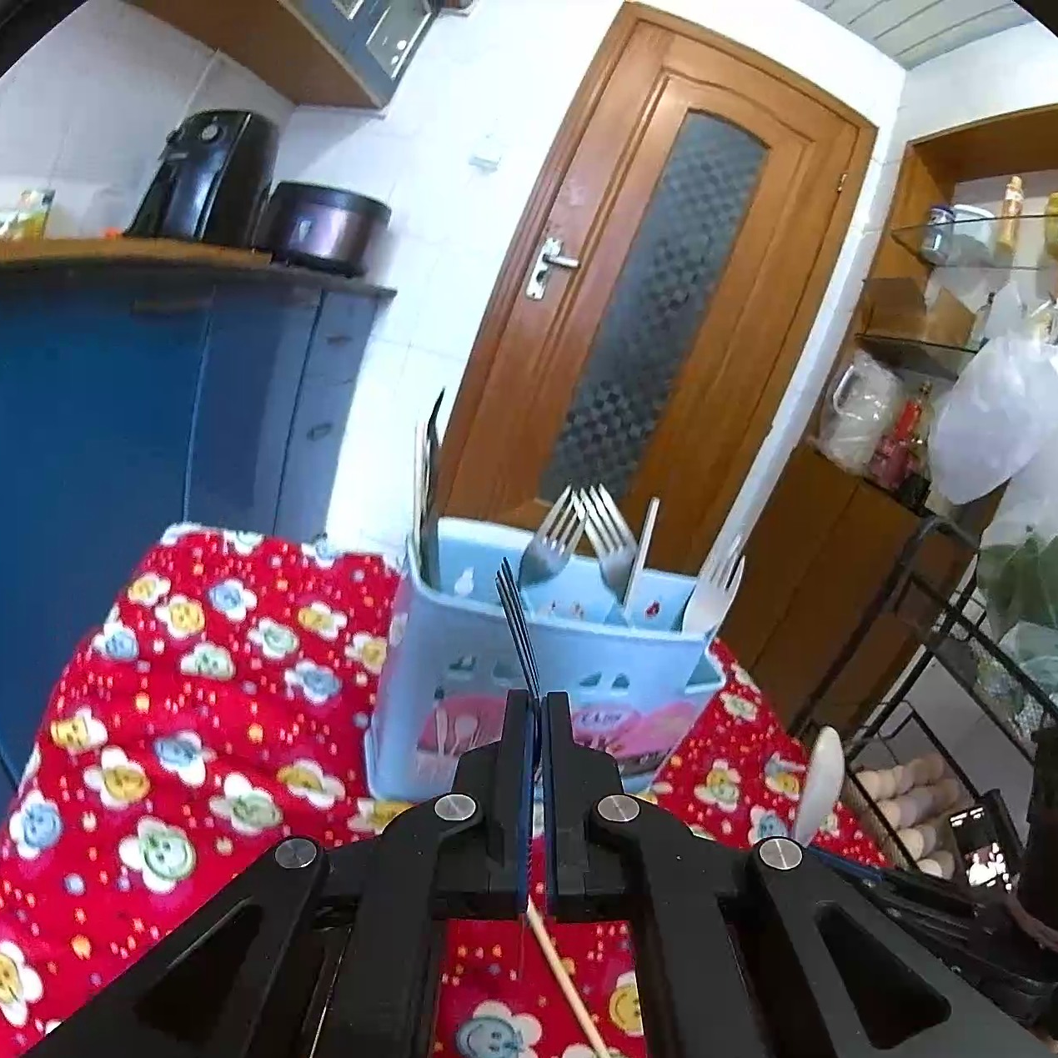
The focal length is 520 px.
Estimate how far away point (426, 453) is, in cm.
21.9
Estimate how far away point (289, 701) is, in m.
0.288
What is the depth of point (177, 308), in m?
0.454
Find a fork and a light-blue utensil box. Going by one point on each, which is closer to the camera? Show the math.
Fork: pixel (610, 536), depth ≈ 29.1 cm
Light-blue utensil box: pixel (638, 683), depth ≈ 25.2 cm
Comparison: 25.2 < 29.1
Closer to the camera: light-blue utensil box
